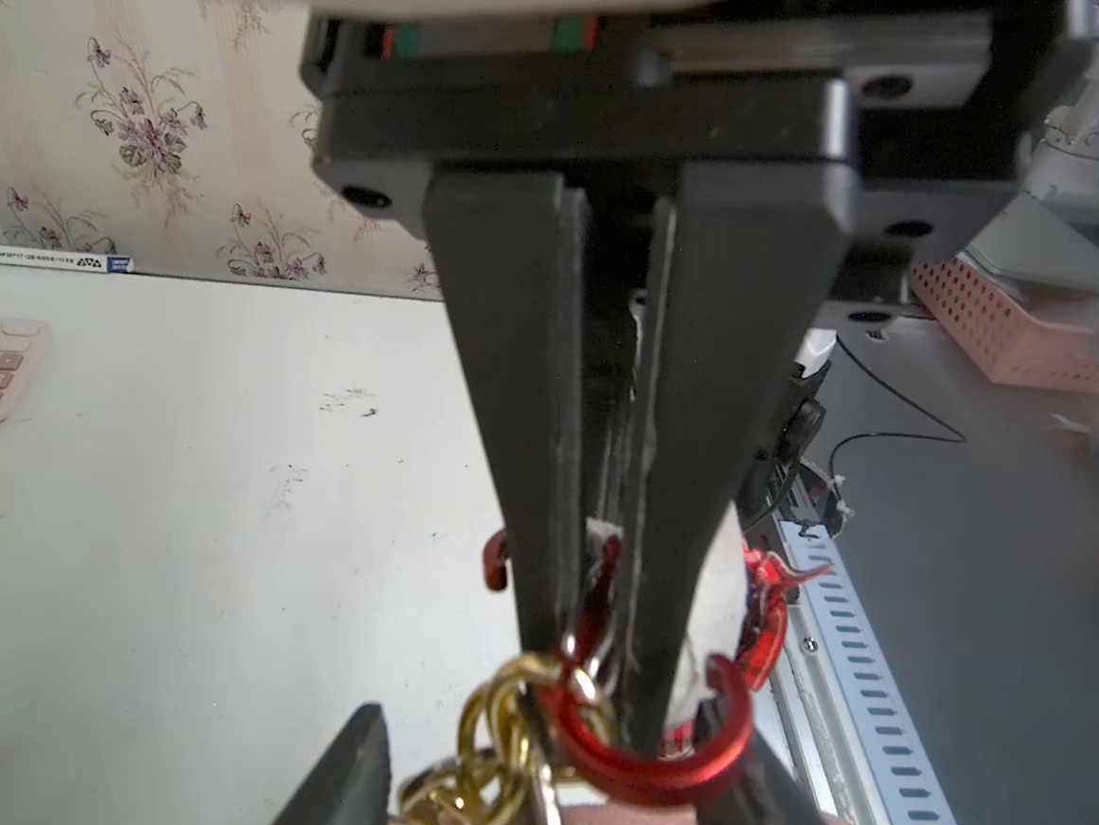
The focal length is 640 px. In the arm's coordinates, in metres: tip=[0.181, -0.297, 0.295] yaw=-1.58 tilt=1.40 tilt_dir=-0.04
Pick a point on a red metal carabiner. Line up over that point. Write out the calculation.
Red metal carabiner: pixel (647, 790)
Going straight down, the gripper lands at: (550, 726)
Gap right in the picture ≈ 0.007 m
Gap up in the picture ≈ -0.017 m
Picture right, in the arm's axes = (cos(yaw), sin(yaw)) = (cos(-1.58), sin(-1.58)) = (-0.009, -1.000)
Picture up, in the arm's axes = (-sin(yaw), cos(yaw)) = (1.000, -0.009)
Move = gap right × picture right + gap up × picture up = 0.007 × (-0.009, -1.000) + (-0.017) × (1.000, -0.009) = (-0.017, -0.007) m
Target = tip + move = (0.181, -0.297) + (-0.017, -0.007) = (0.164, -0.304) m
Distance to move = √((-0.017)² + (-0.007)²) = 0.018 m
Lined up to begin with (within 0.02 m)? 0.018 < 0.02, so yes
